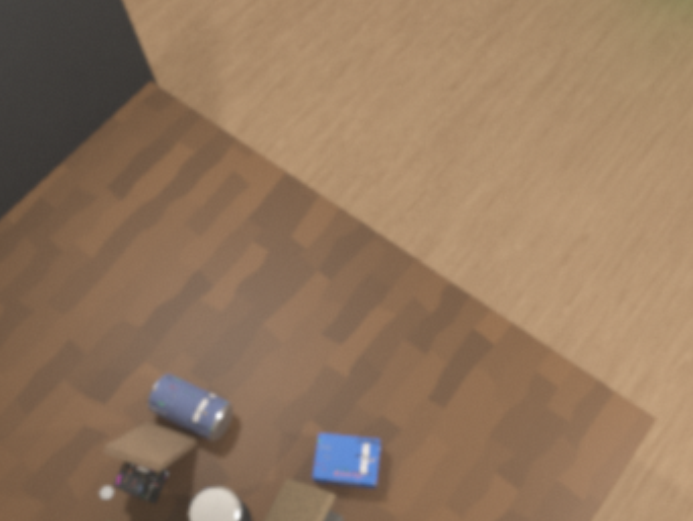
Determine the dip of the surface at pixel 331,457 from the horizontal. 0 deg
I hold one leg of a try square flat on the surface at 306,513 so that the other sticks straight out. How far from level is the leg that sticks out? 44 deg
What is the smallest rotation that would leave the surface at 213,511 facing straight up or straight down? 0 deg
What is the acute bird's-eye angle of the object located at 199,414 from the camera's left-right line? 27 deg
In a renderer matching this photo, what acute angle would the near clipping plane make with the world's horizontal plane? 27 deg
